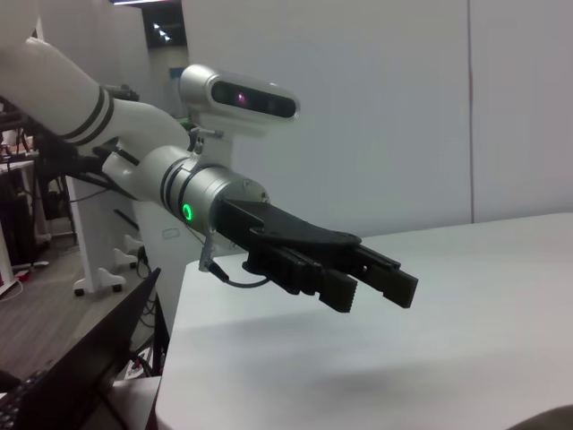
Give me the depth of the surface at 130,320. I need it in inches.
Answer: Approximately 29.9 in.
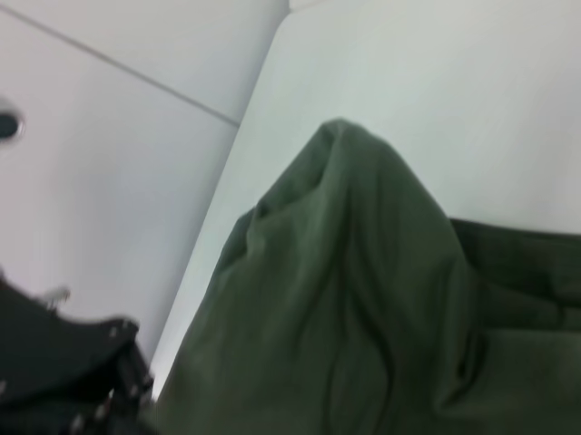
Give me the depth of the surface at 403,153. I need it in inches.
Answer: Approximately 17.4 in.
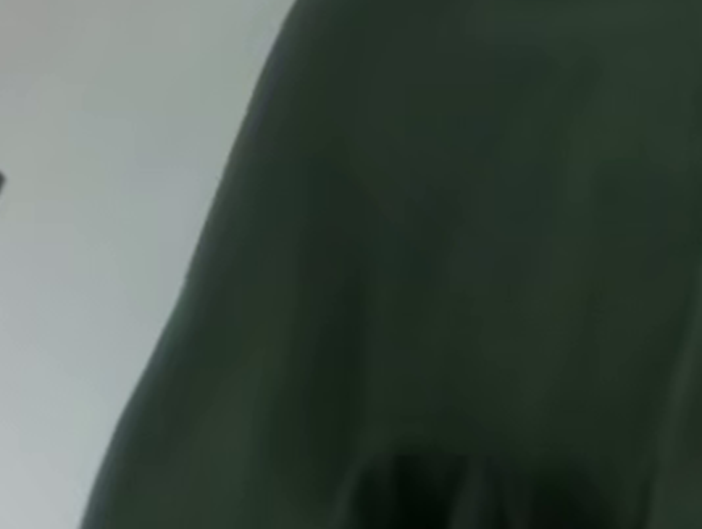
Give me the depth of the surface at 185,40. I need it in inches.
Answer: Approximately 17.6 in.
